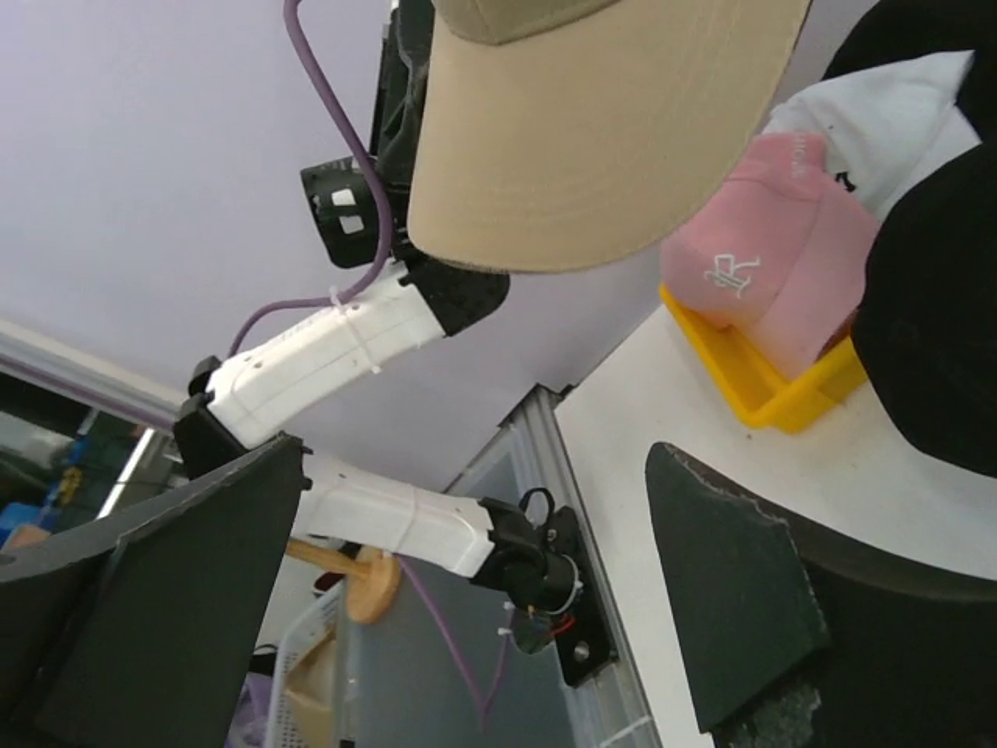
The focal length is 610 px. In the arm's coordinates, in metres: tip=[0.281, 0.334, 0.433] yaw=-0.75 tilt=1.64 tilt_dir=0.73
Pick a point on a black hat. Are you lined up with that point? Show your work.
Black hat: at (926, 320)
Where the gripper would land if it went straight down: right of the picture
Offset right in the picture ≈ 0.092 m (measured in the arm's xy plane; from this camera angle, the point appears left of the landing spot)
Offset up in the picture ≈ 0.114 m
Picture right, in the arm's axes = (cos(yaw), sin(yaw)) = (cos(-0.75), sin(-0.75)) = (0.732, -0.682)
Picture up, in the arm's axes = (-sin(yaw), cos(yaw)) = (0.682, 0.732)
Move = offset right · picture right + offset up · picture up = 0.092 · (0.732, -0.682) + 0.114 · (0.682, 0.732) = (0.145, 0.021) m
Target = tip + move = (0.281, 0.334) + (0.145, 0.021) = (0.426, 0.355) m
Distance to move = √(0.145² + 0.021²) = 0.147 m
Lined up (within 0.02 m)? 0.147 ≥ 0.02, so no
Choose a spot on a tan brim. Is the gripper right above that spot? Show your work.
Tan brim: at (577, 141)
Where the gripper would land if it went straight down: right of the picture
Offset right in the picture ≈ 0.049 m (measured in the arm's xy plane; from this camera angle, the point appears left of the landing spot)
Offset up in the picture ≈ 0.092 m
Picture right, in the arm's axes = (cos(yaw), sin(yaw)) = (cos(-0.75), sin(-0.75)) = (0.732, -0.682)
Picture up, in the arm's axes = (-sin(yaw), cos(yaw)) = (0.682, 0.732)
Move = offset right · picture right + offset up · picture up = 0.049 · (0.732, -0.682) + 0.092 · (0.682, 0.732) = (0.099, 0.034) m
Target = tip + move = (0.281, 0.334) + (0.099, 0.034) = (0.380, 0.368) m
Distance to move = √(0.099² + 0.034²) = 0.105 m
Lined up (within 0.02 m)? 0.105 ≥ 0.02, so no
